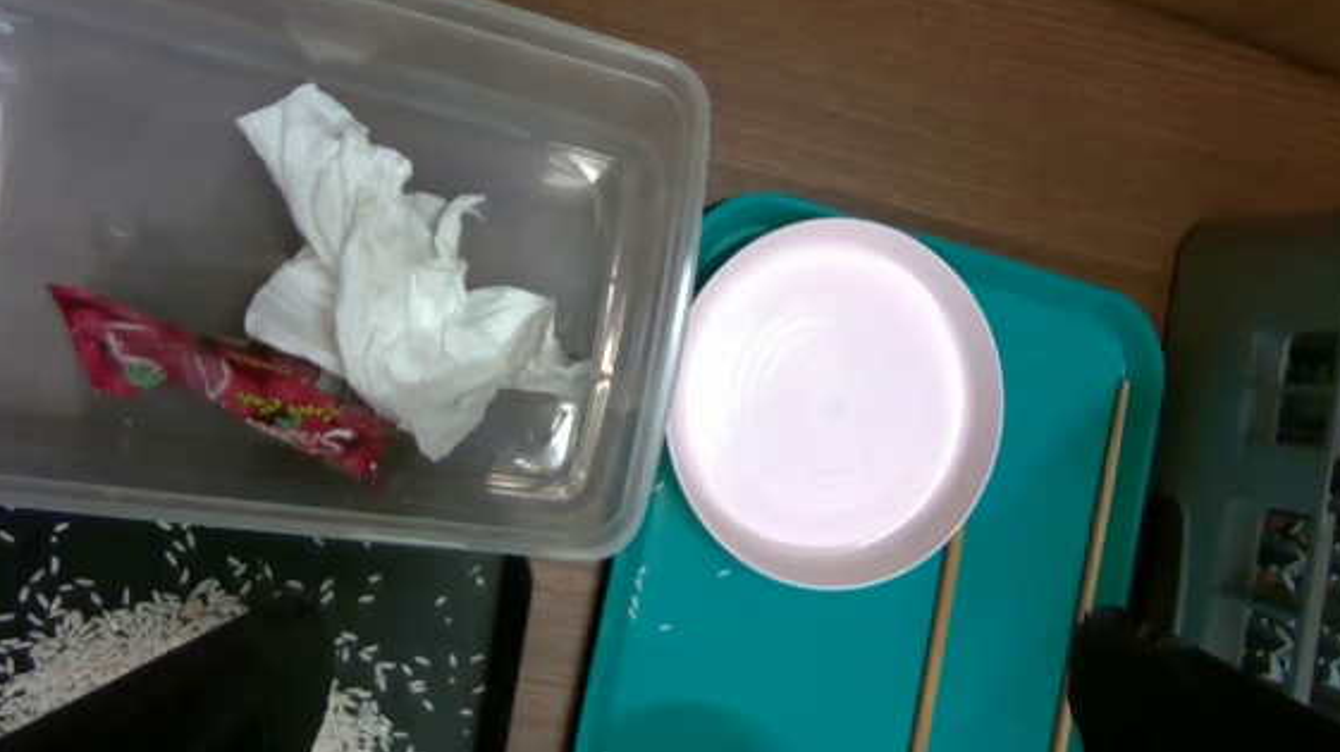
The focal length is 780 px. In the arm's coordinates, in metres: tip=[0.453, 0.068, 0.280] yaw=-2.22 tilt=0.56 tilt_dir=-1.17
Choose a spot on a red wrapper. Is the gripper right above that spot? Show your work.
Red wrapper: pixel (142, 352)
Spot straight below the gripper: (526, 447)
Offset right in the picture ≈ -0.150 m
Offset up in the picture ≈ 0.042 m
Picture right, in the arm's axes = (cos(yaw), sin(yaw)) = (cos(-2.22), sin(-2.22)) = (-0.605, -0.797)
Picture up, in the arm's axes = (-sin(yaw), cos(yaw)) = (0.797, -0.605)
Move = offset right × picture right + offset up × picture up = -0.150 × (-0.605, -0.797) + 0.042 × (0.797, -0.605) = (0.124, 0.094) m
New position = tip + move = (0.453, 0.068) + (0.124, 0.094) = (0.577, 0.162) m
Distance to move = √(0.124² + 0.094²) = 0.156 m
Lined up (within 0.02 m)? 0.156 ≥ 0.02, so no
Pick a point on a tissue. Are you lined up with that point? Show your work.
Tissue: pixel (364, 304)
Spot straight below the gripper: (526, 447)
Offset right in the picture ≈ -0.066 m
Offset up in the picture ≈ 0.060 m
Picture right, in the arm's axes = (cos(yaw), sin(yaw)) = (cos(-2.22), sin(-2.22)) = (-0.605, -0.797)
Picture up, in the arm's axes = (-sin(yaw), cos(yaw)) = (0.797, -0.605)
Move = offset right × picture right + offset up × picture up = -0.066 × (-0.605, -0.797) + 0.060 × (0.797, -0.605) = (0.088, 0.016) m
New position = tip + move = (0.453, 0.068) + (0.088, 0.016) = (0.541, 0.084) m
Distance to move = √(0.088² + 0.016²) = 0.089 m
Lined up (within 0.02 m)? 0.089 ≥ 0.02, so no
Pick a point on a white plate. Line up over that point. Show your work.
White plate: pixel (837, 411)
Spot straight below the gripper: (526, 447)
Offset right in the picture ≈ 0.159 m
Offset up in the picture ≈ 0.016 m
Picture right, in the arm's axes = (cos(yaw), sin(yaw)) = (cos(-2.22), sin(-2.22)) = (-0.605, -0.797)
Picture up, in the arm's axes = (-sin(yaw), cos(yaw)) = (0.797, -0.605)
Move = offset right × picture right + offset up × picture up = 0.159 × (-0.605, -0.797) + 0.016 × (0.797, -0.605) = (-0.083, -0.136) m
New position = tip + move = (0.453, 0.068) + (-0.083, -0.136) = (0.370, -0.068) m
Distance to move = √((-0.083)² + (-0.136)²) = 0.159 m
Lined up to begin with (within 0.02 m)? 0.159 ≥ 0.02, so no
